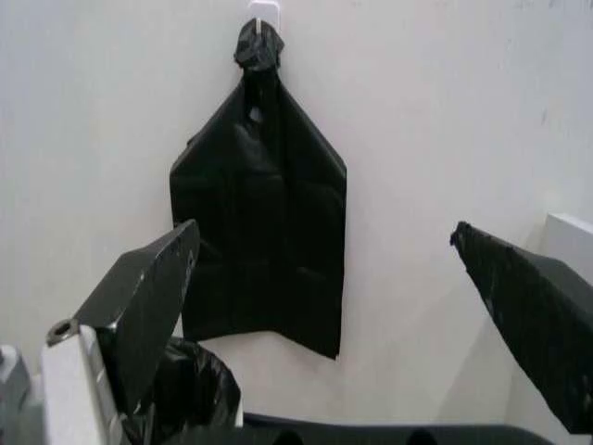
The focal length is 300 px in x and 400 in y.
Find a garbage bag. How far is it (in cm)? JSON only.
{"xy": [258, 178], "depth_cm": 50.2}
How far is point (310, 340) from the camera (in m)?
0.543
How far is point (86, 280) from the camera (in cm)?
62.1
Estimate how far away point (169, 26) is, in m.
0.497
